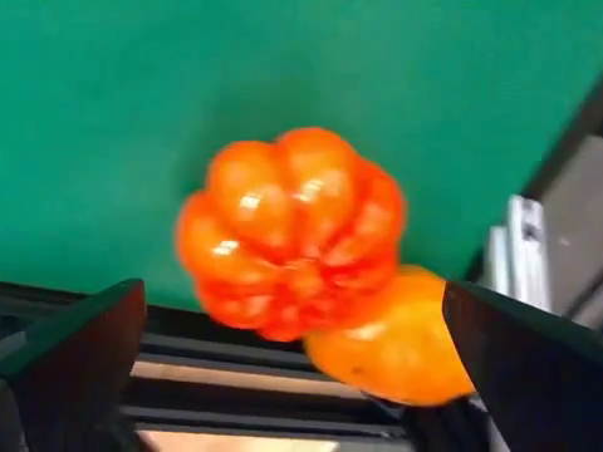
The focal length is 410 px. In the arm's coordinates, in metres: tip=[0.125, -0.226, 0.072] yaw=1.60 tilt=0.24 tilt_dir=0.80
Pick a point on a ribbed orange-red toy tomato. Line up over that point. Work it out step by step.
Ribbed orange-red toy tomato: pixel (290, 232)
Going straight down, the gripper lands at: (277, 241)
Error right in the image ≈ 0.004 m
Error up in the image ≈ 0.002 m
Image right, in the arm's axes = (cos(yaw), sin(yaw)) = (cos(1.60), sin(1.60)) = (-0.029, 1.000)
Image up, in the arm's axes = (-sin(yaw), cos(yaw)) = (-1.000, -0.029)
Move = error right * image right + error up * image up = 0.004 * (-0.029, 1.000) + 0.002 * (-1.000, -0.029) = (-0.002, 0.004) m
New position = tip + move = (0.125, -0.226) + (-0.002, 0.004) = (0.123, -0.222) m
Length of the move = sqrt((-0.002)^2 + 0.004^2) = 0.004 m
Lined up before the move (within 0.02 m)? 0.004 < 0.02, so yes
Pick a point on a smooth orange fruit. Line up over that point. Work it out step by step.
Smooth orange fruit: pixel (392, 345)
Going straight down, the gripper lands at: (277, 241)
Error right in the image ≈ 0.053 m
Error up in the image ≈ -0.064 m
Image right, in the arm's axes = (cos(yaw), sin(yaw)) = (cos(1.60), sin(1.60)) = (-0.029, 1.000)
Image up, in the arm's axes = (-sin(yaw), cos(yaw)) = (-1.000, -0.029)
Move = error right * image right + error up * image up = 0.053 * (-0.029, 1.000) + (-0.064) * (-1.000, -0.029) = (0.062, 0.055) m
New position = tip + move = (0.125, -0.226) + (0.062, 0.055) = (0.187, -0.171) m
Length of the move = sqrt(0.062^2 + 0.055^2) = 0.083 m
Lined up before the move (within 0.02 m)? 0.083 >= 0.02, so no
